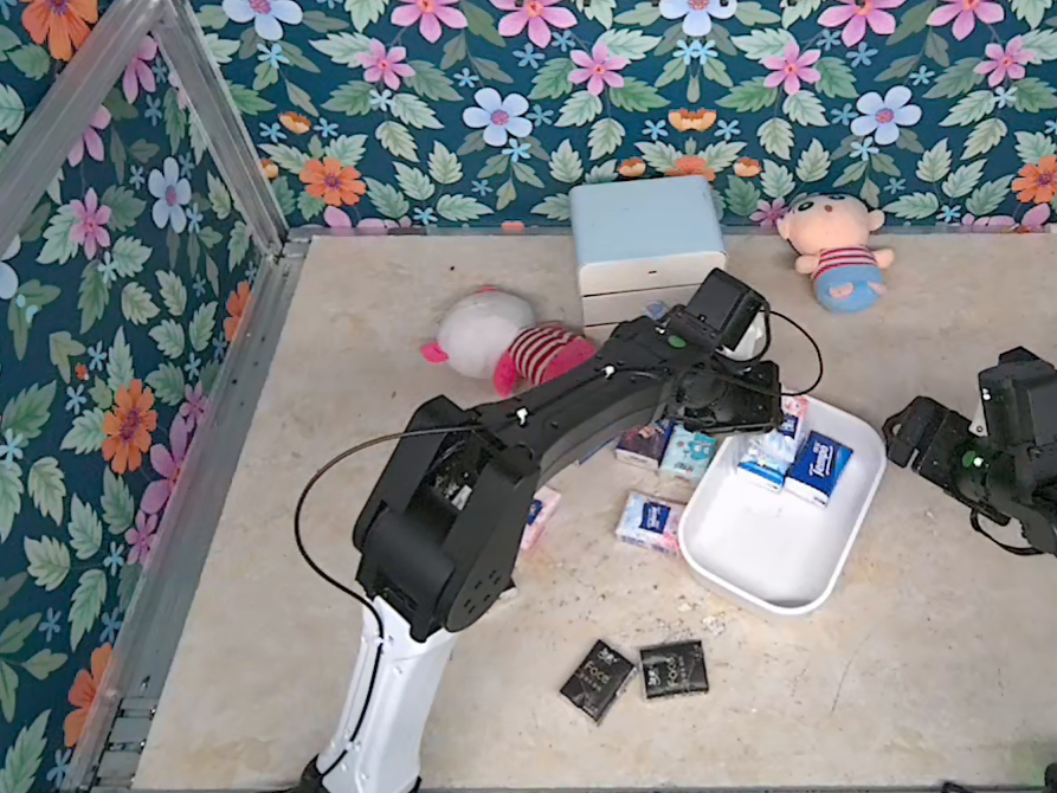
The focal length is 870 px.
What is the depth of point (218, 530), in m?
0.951
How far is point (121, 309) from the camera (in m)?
0.943
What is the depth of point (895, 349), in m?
1.110
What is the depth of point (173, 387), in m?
1.039
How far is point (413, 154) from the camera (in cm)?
116.2
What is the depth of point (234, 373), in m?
1.140
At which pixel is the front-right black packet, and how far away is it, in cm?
(669, 669), 83.3 cm
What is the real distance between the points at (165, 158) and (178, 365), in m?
0.249
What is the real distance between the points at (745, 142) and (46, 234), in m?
0.791
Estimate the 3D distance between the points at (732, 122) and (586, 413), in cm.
62.7
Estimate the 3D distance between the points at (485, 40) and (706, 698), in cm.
76.3
